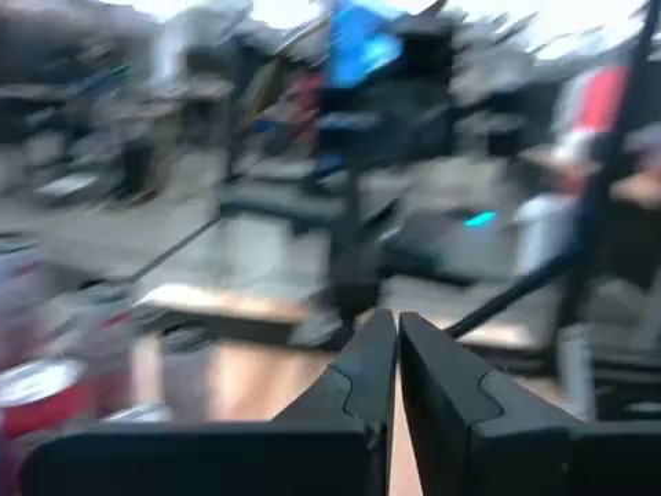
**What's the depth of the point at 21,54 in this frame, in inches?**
approximately 164.6 inches

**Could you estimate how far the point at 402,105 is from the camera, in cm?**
approximately 35.7 centimetres

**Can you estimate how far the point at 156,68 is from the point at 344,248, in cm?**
approximately 498.0 centimetres

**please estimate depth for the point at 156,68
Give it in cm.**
approximately 490.7 centimetres

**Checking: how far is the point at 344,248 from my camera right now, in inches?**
approximately 28.7 inches

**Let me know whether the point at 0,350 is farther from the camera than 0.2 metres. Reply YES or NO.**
YES

